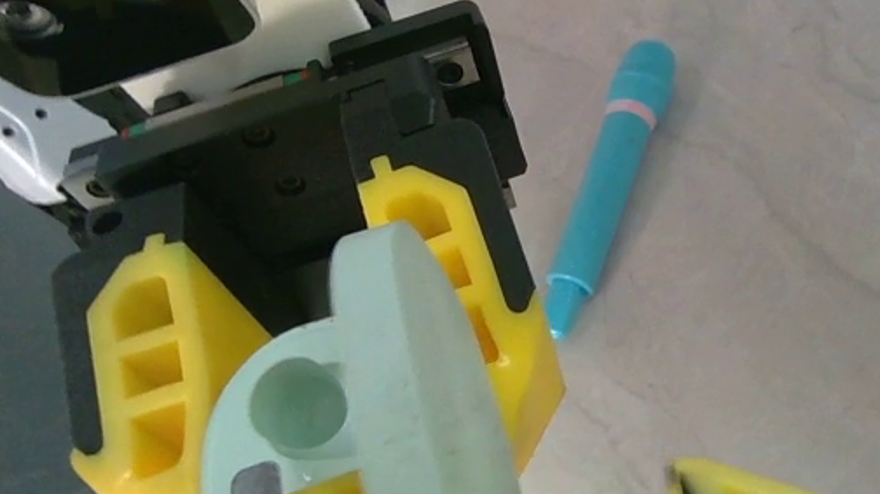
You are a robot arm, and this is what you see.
1. If a sensor reports each object's distance from the lens in meters, which reading would be higher, the teal cylinder located at [610, 185] or the lid?
A. the teal cylinder
B. the lid
A. the teal cylinder
2. If the teal cylinder located at [610, 185] stays put and the lid is nudged so they touch, which way is the lid nudged, right or left, as the camera sees it?
A. right
B. left
A. right
3. If you crop this photo from the top edge downward, is the teal cylinder located at [610, 185] the last of the two to be cut away, compared with the lid?
A. yes
B. no
B. no
4. To pass between the teal cylinder located at [610, 185] and the lid without going around either, which side of the lid should the fingers skim past, left or right?
A. left
B. right
B. right
5. Assuming the lid and the teal cylinder located at [610, 185] were identical in real size, which would cover more pixels, the teal cylinder located at [610, 185] or the lid?
A. the teal cylinder
B. the lid
B. the lid
